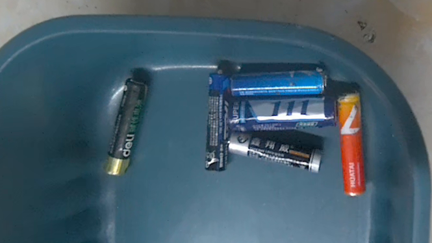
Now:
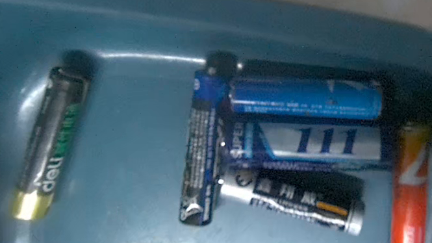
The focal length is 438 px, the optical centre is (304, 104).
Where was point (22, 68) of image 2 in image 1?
[109, 82]
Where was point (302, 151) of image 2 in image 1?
[275, 115]
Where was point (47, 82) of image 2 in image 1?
[123, 87]
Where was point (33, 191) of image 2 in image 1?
[118, 156]
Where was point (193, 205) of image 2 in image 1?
[213, 158]
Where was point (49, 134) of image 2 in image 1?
[126, 119]
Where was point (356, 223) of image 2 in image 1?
[316, 163]
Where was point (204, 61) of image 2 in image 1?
[215, 66]
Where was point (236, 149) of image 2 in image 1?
[235, 118]
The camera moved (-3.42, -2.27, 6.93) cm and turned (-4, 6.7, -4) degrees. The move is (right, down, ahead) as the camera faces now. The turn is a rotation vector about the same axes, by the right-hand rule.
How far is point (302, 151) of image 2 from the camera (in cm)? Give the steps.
In image 1: (275, 115)
Lens distortion: small
Corrected for the turn = (275, 115) rotated by (4, -6.7, 4) degrees = (223, 80)
Disparity in x = 223 - 302 = -79 px
Pixels from centre = 223 - 304 = -81 px
Depth = (focal length × move right - pixels from centre × move ahead) / disparity = (438 × (-3.42) - (-81) × 6.93) / (-79) = (-1497.96 - (-561.33)) / (-79) = -936.63 / (-79) = 11.9 cm
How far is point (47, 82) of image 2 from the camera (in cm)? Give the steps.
In image 1: (123, 87)
Lens distortion: small
Corrected for the turn = (123, 87) rotated by (4, -6.7, 4) degrees = (61, 39)
Disparity in y = 39 - 82 = -43 px
Pixels from centre = 39 - 104 = -65 px
Depth = (focal length × move down - pixels from centre × move ahead) / disparity = (438 × (-2.27) - (-65) × 6.93) / (-43) = (-994.26 - (-450.45)) / (-43) = -543.81 / (-43) = 12.6 cm
